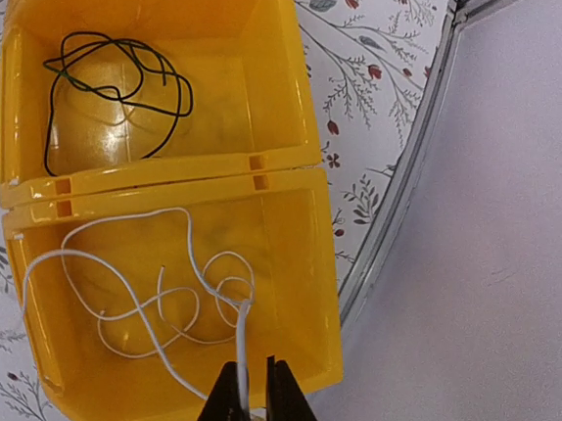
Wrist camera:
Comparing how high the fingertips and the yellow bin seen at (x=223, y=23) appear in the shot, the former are lower.
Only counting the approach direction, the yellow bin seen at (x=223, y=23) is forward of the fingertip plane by 17.4 cm.
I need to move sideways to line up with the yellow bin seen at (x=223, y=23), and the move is 1.8 cm left.
